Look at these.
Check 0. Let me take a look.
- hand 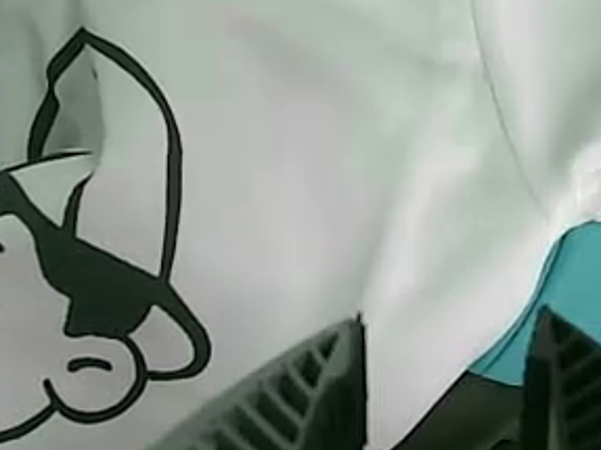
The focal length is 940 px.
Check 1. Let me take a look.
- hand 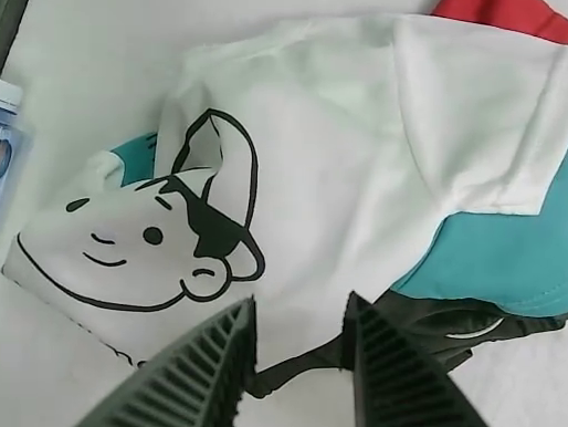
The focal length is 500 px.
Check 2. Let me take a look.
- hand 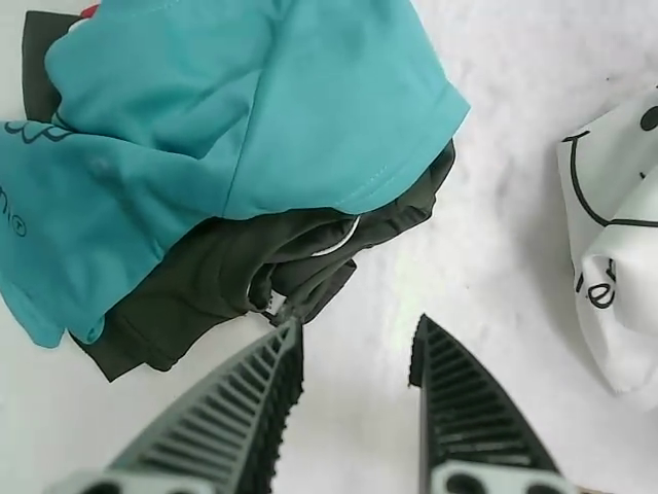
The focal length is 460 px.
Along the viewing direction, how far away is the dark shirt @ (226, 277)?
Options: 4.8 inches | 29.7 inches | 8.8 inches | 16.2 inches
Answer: 8.8 inches
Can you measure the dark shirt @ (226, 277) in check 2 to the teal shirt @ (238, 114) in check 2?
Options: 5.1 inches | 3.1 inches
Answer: 3.1 inches
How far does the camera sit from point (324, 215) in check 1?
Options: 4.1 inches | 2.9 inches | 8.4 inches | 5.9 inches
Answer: 8.4 inches
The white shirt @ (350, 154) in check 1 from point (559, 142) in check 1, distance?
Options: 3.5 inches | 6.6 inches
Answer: 3.5 inches
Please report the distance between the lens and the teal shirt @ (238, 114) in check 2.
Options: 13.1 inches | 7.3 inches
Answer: 7.3 inches
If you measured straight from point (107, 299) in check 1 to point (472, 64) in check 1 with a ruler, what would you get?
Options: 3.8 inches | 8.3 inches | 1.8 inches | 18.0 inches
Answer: 8.3 inches
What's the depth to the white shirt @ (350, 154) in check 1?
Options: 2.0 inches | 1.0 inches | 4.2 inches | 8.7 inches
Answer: 8.7 inches
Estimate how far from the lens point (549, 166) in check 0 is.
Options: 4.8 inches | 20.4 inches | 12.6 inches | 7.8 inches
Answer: 7.8 inches
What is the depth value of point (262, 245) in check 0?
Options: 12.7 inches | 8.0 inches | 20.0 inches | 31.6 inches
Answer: 8.0 inches
